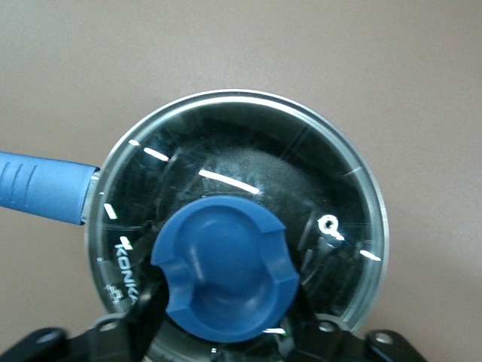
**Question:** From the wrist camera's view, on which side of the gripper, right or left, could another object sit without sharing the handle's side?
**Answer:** right

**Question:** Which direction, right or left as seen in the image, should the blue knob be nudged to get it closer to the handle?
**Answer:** left

